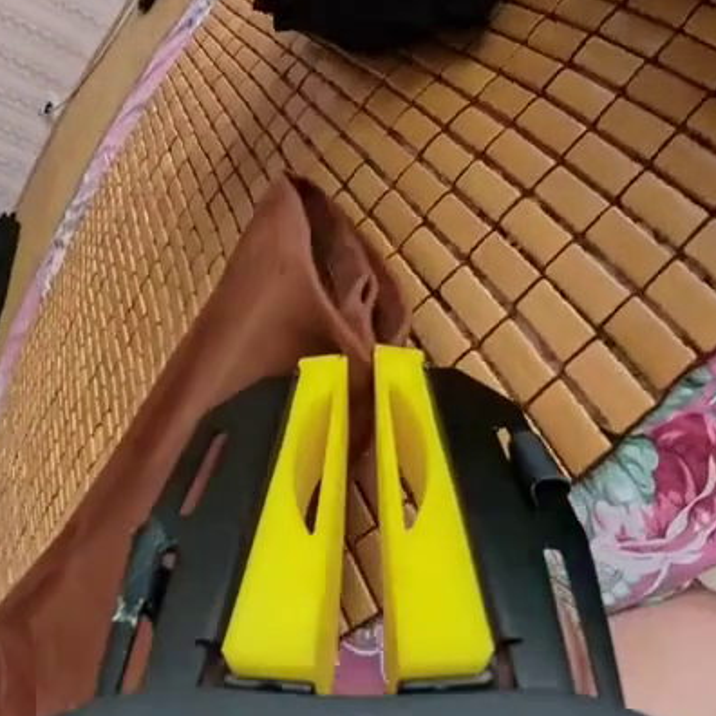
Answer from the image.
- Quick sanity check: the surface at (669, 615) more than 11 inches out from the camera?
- nope
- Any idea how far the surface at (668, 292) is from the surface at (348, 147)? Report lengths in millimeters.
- 231 millimeters
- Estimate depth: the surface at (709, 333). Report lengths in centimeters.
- 16.2 centimeters
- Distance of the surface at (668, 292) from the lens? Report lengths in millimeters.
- 177 millimeters
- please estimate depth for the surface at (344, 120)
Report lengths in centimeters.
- 33.8 centimeters
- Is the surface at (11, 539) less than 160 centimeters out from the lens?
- yep
